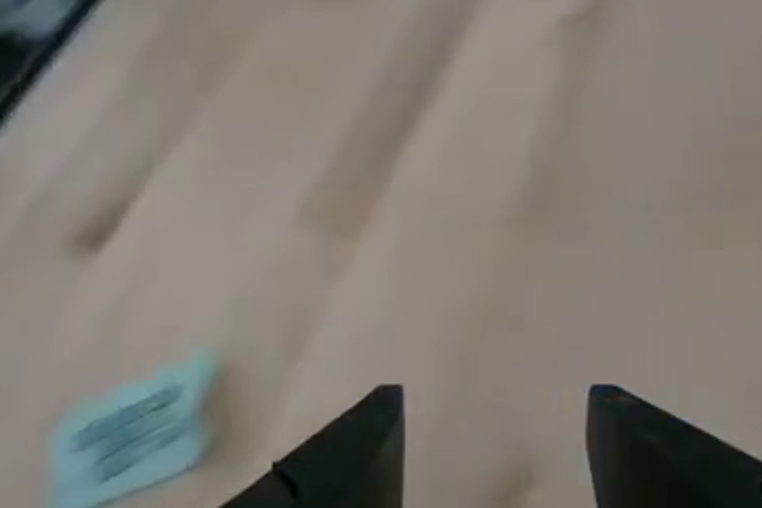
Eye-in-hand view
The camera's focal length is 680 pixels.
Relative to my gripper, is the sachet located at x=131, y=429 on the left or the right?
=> For the sachet located at x=131, y=429, it's left.
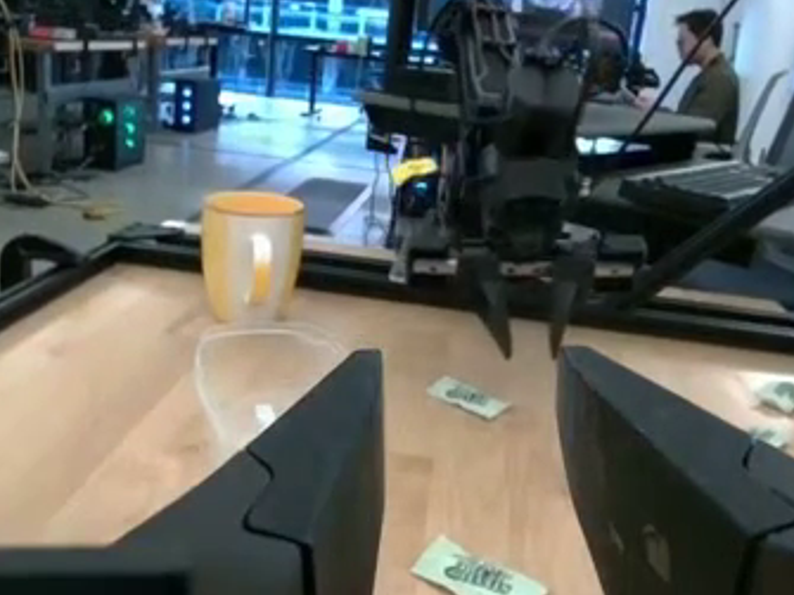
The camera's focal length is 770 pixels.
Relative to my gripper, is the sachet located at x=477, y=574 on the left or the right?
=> For the sachet located at x=477, y=574, it's right.
